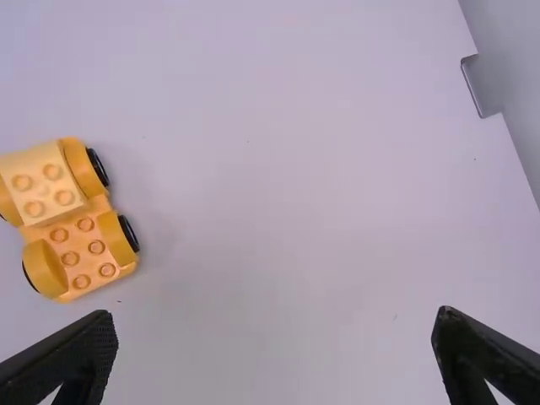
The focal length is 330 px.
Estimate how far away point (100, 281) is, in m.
0.205
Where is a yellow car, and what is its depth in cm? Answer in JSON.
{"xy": [69, 220], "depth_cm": 20.2}
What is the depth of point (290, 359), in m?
0.254
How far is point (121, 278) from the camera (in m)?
0.226
